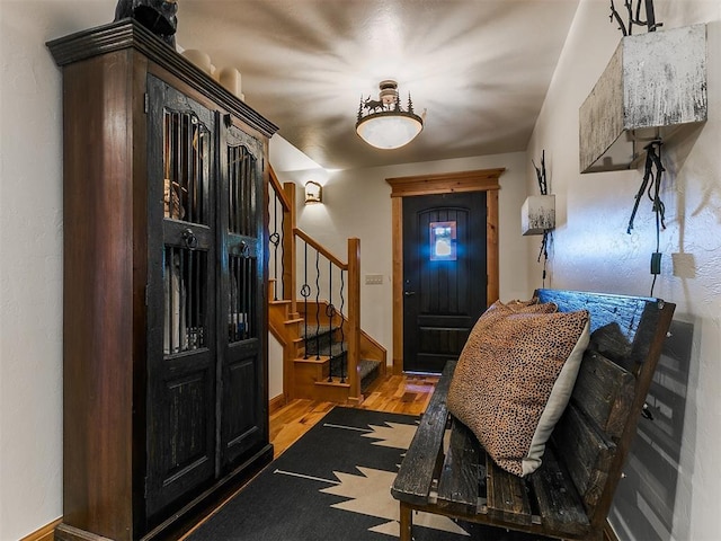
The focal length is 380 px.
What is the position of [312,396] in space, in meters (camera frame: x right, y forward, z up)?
(-0.41, 3.27, -1.09)

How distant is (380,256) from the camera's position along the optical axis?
457 cm

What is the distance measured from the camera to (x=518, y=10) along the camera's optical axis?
1.91 meters

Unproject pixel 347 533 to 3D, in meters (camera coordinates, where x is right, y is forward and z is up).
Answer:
(-0.05, 1.56, -1.08)

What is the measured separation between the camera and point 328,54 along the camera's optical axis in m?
2.29

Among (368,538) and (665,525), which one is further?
(368,538)

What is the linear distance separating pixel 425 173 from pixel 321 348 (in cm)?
233

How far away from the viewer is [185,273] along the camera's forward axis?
165 centimetres

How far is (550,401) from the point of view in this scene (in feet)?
3.69

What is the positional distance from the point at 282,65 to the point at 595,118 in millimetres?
1929

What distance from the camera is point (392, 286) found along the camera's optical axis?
14.8 feet

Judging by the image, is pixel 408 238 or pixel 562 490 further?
pixel 408 238

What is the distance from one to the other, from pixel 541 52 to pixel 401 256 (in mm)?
2539

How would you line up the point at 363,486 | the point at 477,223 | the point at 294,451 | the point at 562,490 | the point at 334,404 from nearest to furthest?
the point at 562,490
the point at 363,486
the point at 294,451
the point at 334,404
the point at 477,223

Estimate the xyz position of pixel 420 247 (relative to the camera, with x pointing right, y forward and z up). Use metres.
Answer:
(0.71, 4.44, 0.27)

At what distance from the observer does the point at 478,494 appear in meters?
1.04

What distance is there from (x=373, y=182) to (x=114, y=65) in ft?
11.2

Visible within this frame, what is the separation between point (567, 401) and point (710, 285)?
0.48m

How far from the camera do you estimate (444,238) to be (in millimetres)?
4375

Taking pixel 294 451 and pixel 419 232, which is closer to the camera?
pixel 294 451

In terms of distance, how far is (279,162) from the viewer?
15.2 feet

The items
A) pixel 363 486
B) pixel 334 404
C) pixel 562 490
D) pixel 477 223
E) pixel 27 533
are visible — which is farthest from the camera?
pixel 477 223

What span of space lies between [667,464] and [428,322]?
3.33 m
